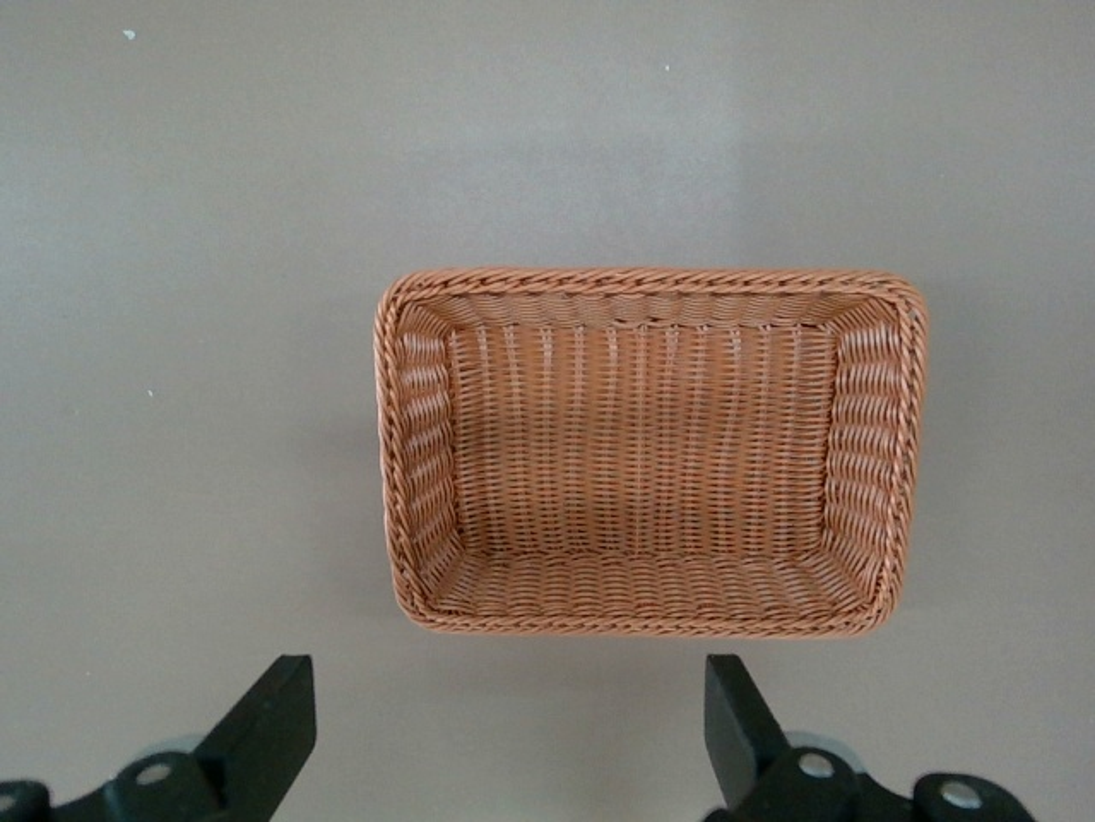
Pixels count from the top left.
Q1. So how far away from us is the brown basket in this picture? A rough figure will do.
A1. ~404 millimeters.

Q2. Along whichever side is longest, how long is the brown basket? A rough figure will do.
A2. ~341 millimeters.

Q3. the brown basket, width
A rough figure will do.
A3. ~238 millimeters.

